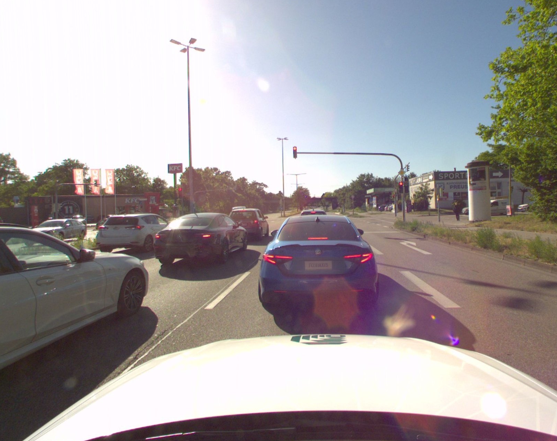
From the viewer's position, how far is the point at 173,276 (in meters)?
8.13

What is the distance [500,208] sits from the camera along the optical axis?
1413 inches

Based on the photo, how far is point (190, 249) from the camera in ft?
29.1

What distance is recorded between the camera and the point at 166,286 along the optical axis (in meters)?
7.11

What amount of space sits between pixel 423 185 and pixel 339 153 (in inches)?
1276

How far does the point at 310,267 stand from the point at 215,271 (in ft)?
14.2

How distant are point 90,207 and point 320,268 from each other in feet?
260

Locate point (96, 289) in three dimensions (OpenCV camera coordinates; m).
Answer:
(-2.19, 0.82, 4.40)

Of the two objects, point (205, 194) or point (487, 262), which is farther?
point (205, 194)

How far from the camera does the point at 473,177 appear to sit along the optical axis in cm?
2094

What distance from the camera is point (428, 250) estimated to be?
11.2 metres

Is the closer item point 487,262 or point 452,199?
point 487,262

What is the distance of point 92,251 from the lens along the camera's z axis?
13.6ft

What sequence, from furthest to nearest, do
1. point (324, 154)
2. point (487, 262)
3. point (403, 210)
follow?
point (403, 210) → point (324, 154) → point (487, 262)

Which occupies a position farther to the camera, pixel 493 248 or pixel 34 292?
pixel 493 248

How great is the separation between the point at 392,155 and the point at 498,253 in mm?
15561

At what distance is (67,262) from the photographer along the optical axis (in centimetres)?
402

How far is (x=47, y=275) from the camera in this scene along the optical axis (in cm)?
372

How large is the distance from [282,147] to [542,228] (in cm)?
5104

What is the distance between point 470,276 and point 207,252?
6453mm

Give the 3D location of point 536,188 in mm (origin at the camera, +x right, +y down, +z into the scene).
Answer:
(12413, -1500, 14758)

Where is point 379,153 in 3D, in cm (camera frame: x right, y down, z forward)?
(759, -489, 2392)

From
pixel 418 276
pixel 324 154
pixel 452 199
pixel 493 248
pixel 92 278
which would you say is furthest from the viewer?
pixel 452 199
